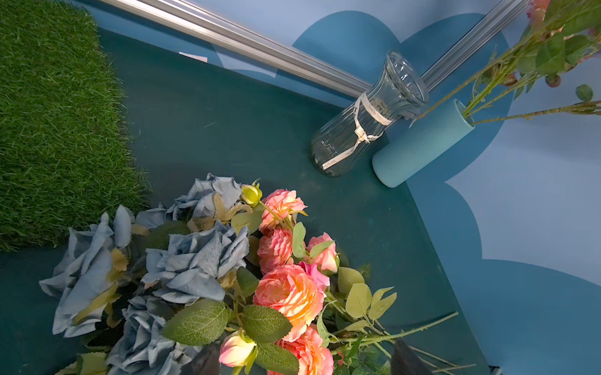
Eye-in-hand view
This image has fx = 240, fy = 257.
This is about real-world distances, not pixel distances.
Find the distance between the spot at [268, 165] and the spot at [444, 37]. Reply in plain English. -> The distance from the spot at [268, 165] to the spot at [444, 37] is 534 mm.
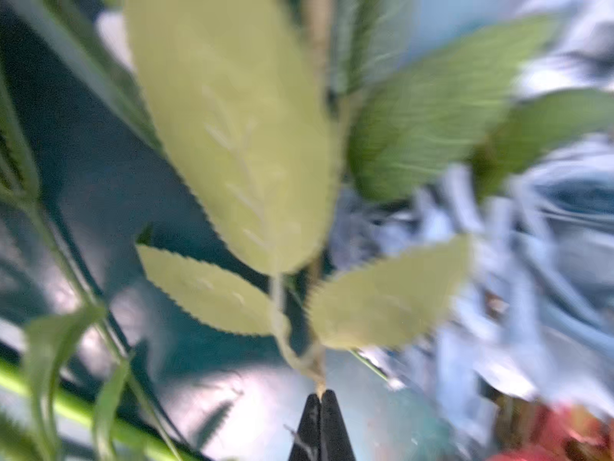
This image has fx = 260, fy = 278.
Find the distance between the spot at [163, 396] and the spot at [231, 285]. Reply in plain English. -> The distance from the spot at [163, 396] to the spot at [231, 285] is 47 mm.
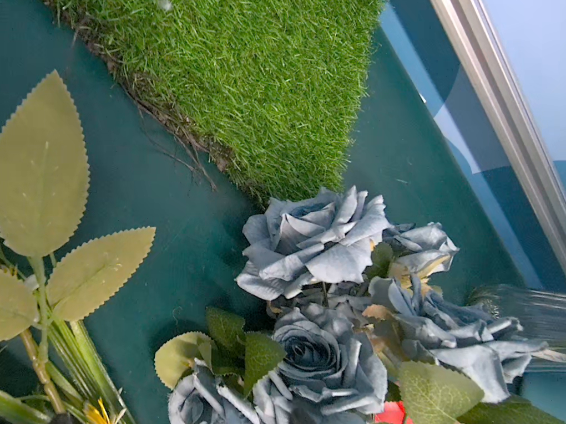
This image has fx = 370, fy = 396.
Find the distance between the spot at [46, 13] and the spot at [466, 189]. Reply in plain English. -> The distance from the spot at [46, 13] to the spot at [466, 189] is 560 mm.
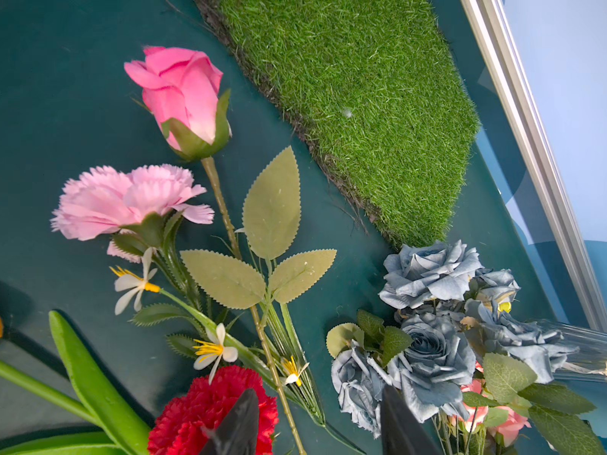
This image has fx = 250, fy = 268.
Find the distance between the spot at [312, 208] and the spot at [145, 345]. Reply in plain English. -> The distance from the spot at [312, 208] to the spot at [145, 345] is 158 mm.
